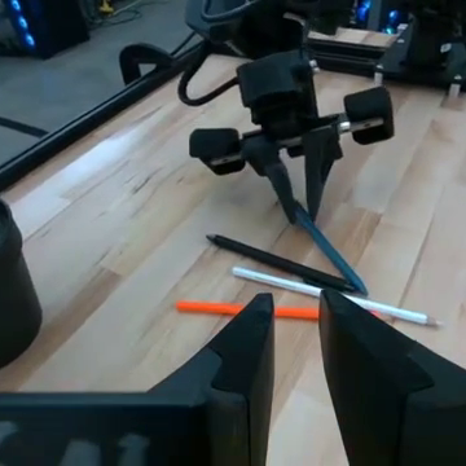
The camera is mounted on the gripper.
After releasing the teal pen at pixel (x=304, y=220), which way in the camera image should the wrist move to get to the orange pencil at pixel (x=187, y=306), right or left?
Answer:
left
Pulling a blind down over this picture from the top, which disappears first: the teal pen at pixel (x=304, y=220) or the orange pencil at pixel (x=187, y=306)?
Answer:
the teal pen
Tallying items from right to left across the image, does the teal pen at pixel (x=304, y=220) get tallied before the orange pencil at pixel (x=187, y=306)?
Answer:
yes
